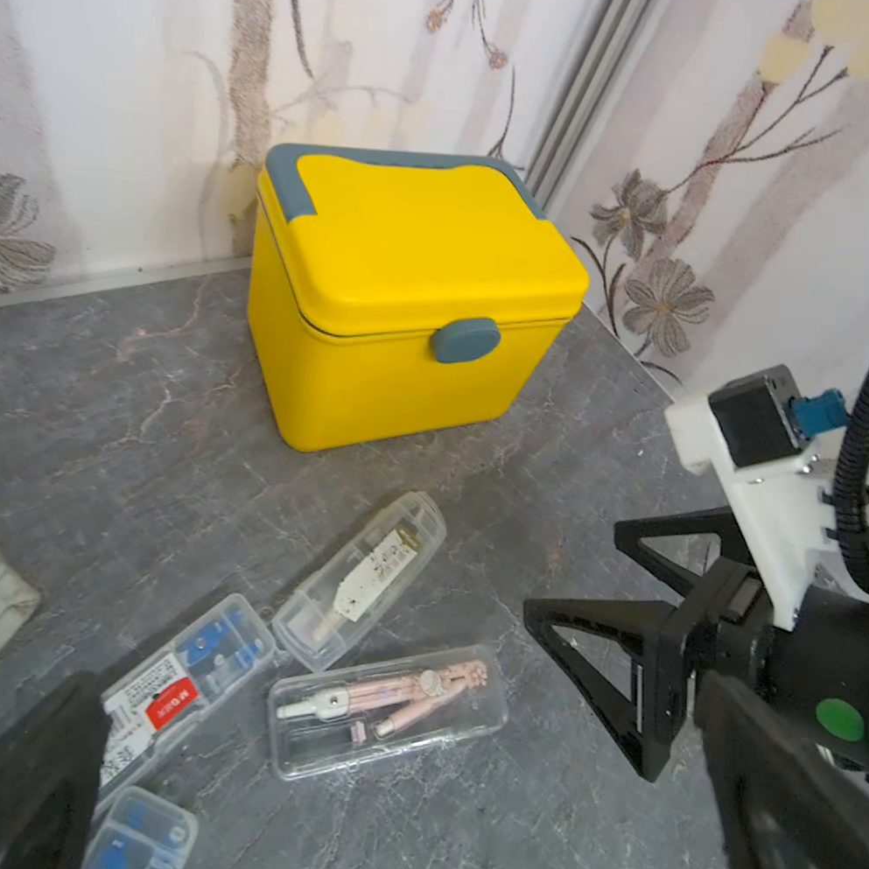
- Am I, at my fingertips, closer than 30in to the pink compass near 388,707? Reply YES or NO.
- YES
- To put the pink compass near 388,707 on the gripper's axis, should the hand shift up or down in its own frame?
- down
